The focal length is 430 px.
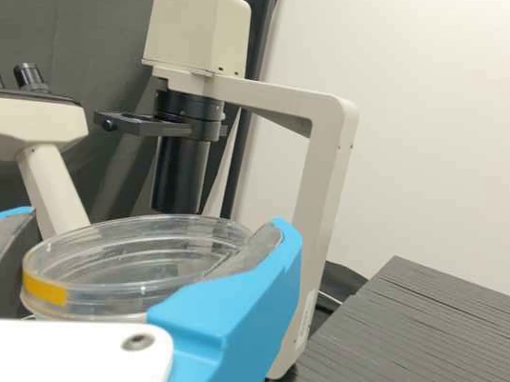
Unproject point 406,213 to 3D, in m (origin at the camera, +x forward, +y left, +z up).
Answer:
(0.950, -0.339, -0.049)

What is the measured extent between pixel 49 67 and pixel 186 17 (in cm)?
47.4

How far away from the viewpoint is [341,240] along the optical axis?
1062mm

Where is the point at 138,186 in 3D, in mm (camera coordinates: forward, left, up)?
(1032, 275, 11)

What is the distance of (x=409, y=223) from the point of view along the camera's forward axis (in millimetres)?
949

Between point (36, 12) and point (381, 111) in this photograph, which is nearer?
point (36, 12)

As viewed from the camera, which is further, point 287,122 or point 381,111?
point 381,111

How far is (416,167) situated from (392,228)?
148mm

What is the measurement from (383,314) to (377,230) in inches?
20.38

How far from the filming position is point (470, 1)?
84.5cm

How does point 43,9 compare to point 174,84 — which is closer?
point 174,84

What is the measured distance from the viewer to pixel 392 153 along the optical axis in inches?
37.50

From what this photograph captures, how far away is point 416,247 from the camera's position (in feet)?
3.111

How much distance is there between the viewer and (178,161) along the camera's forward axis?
362 mm

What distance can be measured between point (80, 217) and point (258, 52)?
2.430 feet

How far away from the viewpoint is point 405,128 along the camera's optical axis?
36.74 inches

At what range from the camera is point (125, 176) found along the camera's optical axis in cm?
98.6
